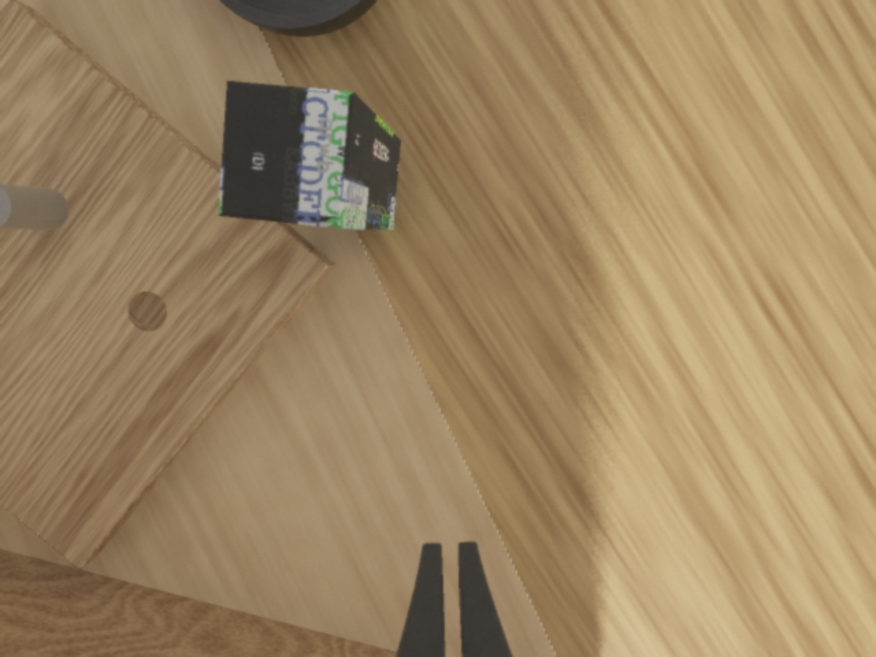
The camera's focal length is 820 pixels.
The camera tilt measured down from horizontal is 82 deg.
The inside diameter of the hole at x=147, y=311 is 0.01 m.
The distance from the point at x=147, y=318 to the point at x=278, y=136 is 0.10 m.
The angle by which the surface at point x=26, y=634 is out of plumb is 0 deg.
